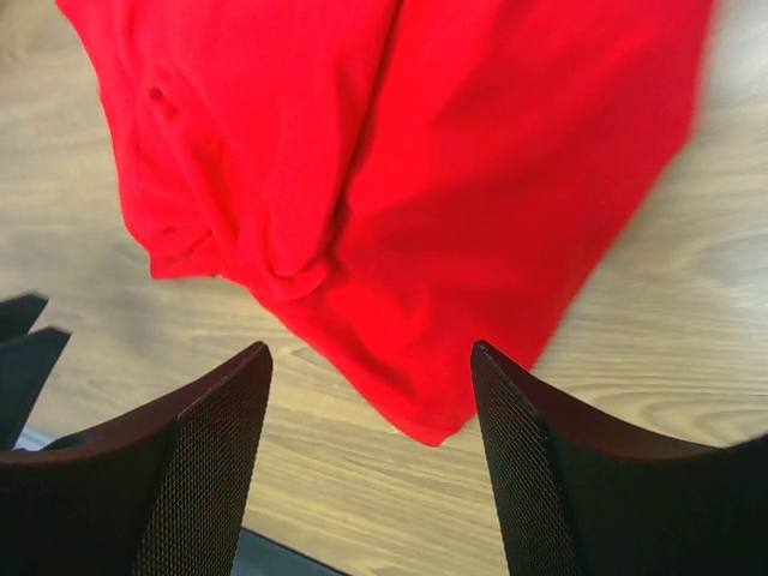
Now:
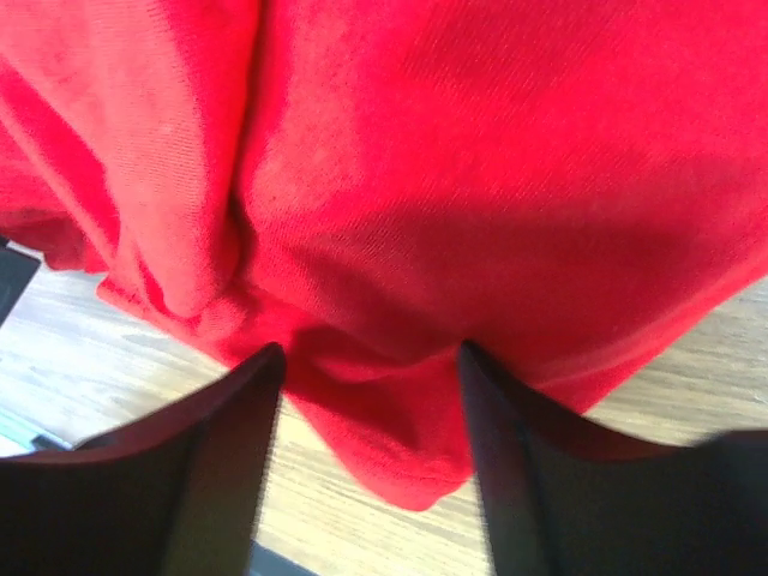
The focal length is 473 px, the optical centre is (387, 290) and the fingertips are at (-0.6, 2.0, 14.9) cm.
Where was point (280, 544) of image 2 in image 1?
[294, 534]
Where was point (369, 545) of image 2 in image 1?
[377, 515]
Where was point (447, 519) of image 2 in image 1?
[441, 470]
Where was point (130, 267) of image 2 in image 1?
[249, 250]
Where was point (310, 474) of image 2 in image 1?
[334, 449]
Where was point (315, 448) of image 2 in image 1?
[342, 419]
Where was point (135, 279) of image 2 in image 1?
[253, 256]
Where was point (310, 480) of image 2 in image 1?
[332, 455]
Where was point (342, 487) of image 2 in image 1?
[359, 456]
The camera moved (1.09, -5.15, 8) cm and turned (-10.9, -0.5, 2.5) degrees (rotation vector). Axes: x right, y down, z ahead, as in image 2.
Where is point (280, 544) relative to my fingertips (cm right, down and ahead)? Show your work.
Same point in image 1: (294, 534)
Lens distortion: small
Corrected for the turn = (294, 534) rotated by (10.9, 0.5, -2.5) degrees = (313, 432)
Disparity in y = 432 - 544 = -112 px
Pixels from centre = 432 - 290 = 142 px
Depth = (focal length * move down - pixels from centre * move ahead) / disparity = (473 * (-5.15) - 142 * 8) / (-112) = (-2435.95 - 1136) / (-112) = -3571.95 / (-112) = 31.9 cm
Right of the camera ~ -7.3 cm
Down from the camera ~ 17.3 cm
From the fingertips = (right, down, depth) - fingertips = (-7.3, 17.3, 31.9) - (-0.6, 2.0, 14.9) = (-6.7, 15.3, 17.0) cm
Would closing now pinch that exact spot? no
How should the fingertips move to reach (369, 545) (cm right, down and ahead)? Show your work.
Same point in image 1: (377, 515)
Lens distortion: small
Corrected for the turn = (377, 515) rotated by (10.9, 0.5, -2.5) degrees = (389, 413)
Disparity in y = 413 - 545 = -132 px
Pixels from centre = 413 - 290 = 123 px
Depth = (focal length * move down - pixels from centre * move ahead) / disparity = (473 * (-5.15) - 123 * 8) / (-132) = (-2435.95 - 984) / (-132) = -3419.95 / (-132) = 25.9 cm
Right of the camera = (x - centre x) * depth / focal length = (369 - 387) * 25.9 / 473 = -1.0 cm
Down from the camera = (y - centre y) * depth / focal length = (545 - 290) * 25.9 / 473 = 14.0 cm
From the fingertips = (right, down, depth) - fingertips = (-1.0, 14.0, 25.9) - (-0.6, 2.0, 14.9) = (-0.4, 12.0, 11.0) cm
Would closing now pinch that exact spot? no
